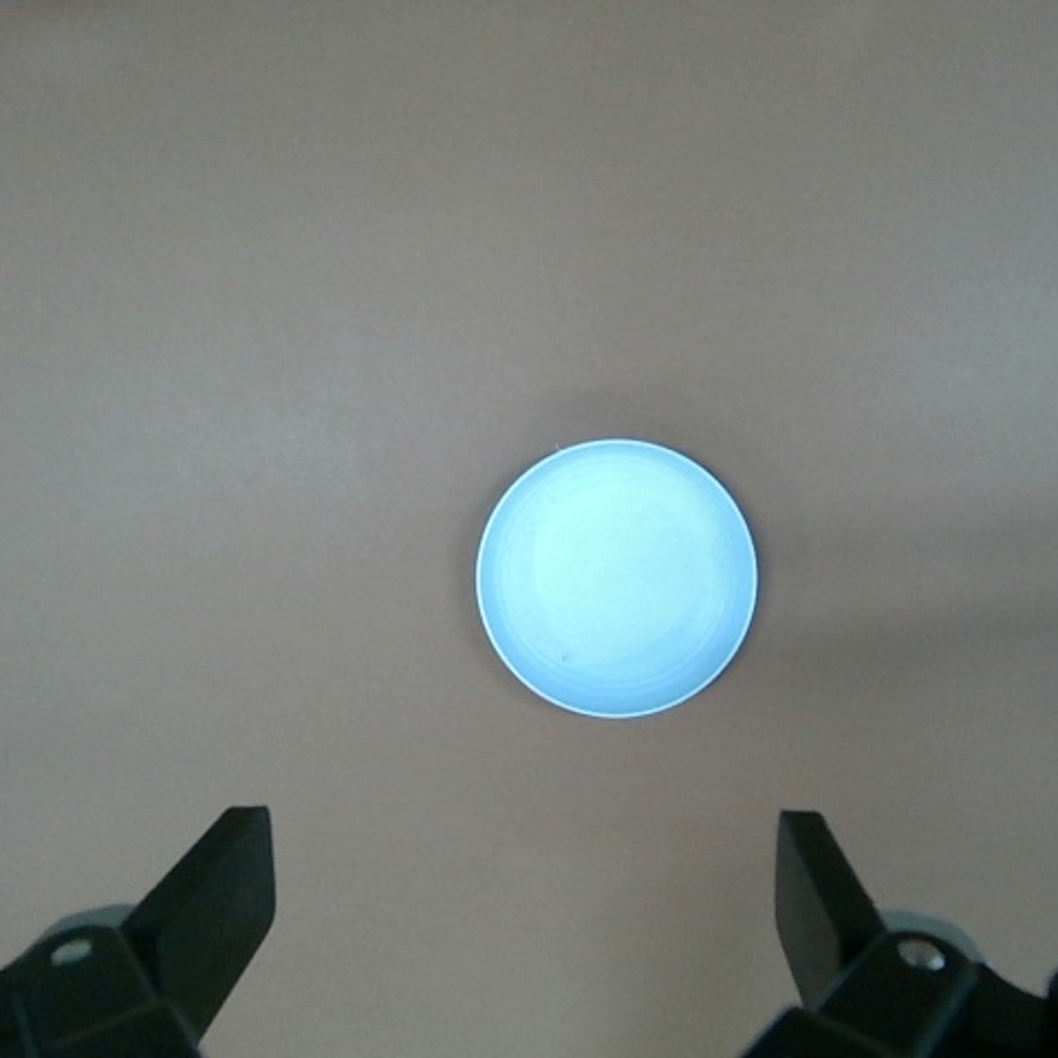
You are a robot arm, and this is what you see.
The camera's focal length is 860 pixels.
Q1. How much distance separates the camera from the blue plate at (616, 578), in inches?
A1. 24.7 inches.

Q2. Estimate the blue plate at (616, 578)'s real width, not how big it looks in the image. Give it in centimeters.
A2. 20.2 centimeters.

